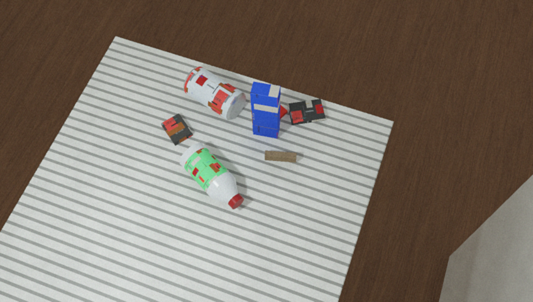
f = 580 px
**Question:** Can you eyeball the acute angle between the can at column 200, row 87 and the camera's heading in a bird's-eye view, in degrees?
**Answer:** 53

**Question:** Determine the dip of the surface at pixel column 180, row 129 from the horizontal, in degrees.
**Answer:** 0

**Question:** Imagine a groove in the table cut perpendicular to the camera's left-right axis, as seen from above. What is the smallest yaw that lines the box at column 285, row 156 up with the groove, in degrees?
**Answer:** 83

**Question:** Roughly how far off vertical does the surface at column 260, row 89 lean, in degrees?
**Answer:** 90

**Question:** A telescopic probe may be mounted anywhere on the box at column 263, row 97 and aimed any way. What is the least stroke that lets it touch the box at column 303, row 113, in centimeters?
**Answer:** 2.6

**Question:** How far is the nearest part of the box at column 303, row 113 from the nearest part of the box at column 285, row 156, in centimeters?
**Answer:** 7.3

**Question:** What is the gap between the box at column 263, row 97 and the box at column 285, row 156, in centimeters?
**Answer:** 3.9

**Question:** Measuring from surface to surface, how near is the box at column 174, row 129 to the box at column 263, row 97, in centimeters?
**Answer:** 12.6

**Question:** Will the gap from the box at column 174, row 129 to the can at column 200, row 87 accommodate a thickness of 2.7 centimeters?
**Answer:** yes

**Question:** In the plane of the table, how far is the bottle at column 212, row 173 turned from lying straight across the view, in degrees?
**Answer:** 48

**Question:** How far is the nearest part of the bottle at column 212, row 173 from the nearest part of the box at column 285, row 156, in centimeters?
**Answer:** 7.9

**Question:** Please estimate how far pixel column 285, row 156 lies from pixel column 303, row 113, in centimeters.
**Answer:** 11.5

